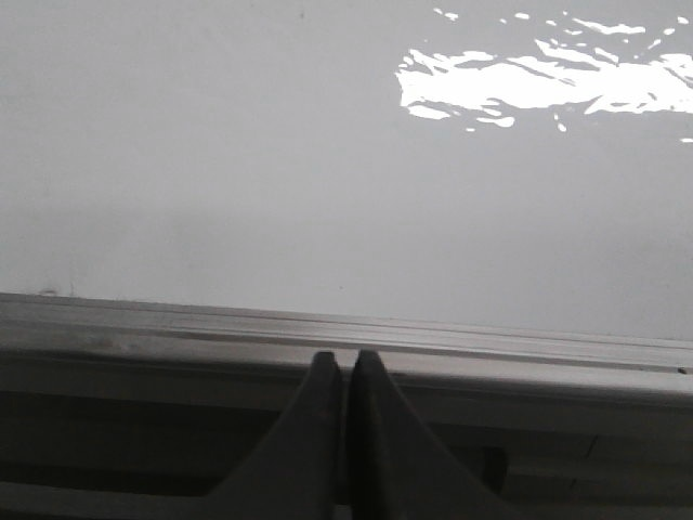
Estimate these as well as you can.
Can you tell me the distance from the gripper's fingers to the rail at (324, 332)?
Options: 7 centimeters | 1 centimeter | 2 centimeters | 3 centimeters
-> 7 centimeters
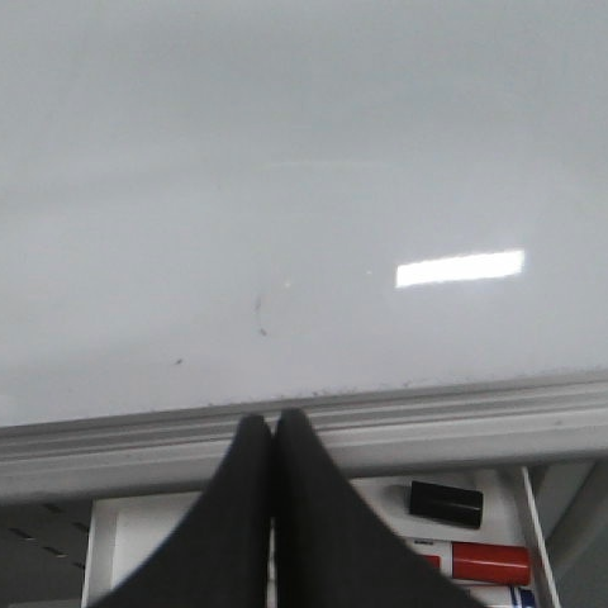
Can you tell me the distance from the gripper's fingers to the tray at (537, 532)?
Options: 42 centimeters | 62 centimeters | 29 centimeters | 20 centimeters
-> 20 centimeters
